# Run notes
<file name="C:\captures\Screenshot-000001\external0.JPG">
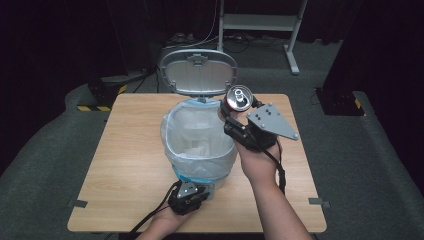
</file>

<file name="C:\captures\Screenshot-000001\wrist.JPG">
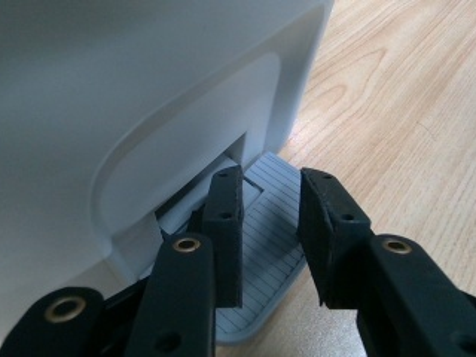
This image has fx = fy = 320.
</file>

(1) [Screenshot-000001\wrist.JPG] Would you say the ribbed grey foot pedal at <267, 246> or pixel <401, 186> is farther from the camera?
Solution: Pixel <401, 186> is deeper.
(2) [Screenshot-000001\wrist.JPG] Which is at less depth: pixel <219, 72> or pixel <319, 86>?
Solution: Pixel <219, 72> is closer to the camera.
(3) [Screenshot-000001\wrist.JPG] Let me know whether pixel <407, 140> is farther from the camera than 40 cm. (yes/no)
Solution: no
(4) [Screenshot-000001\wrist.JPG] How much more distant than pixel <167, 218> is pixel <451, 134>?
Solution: Roughly 6.5 cm farther from the camera.
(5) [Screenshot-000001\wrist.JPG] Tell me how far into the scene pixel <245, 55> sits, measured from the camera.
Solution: About 6.8 cm.
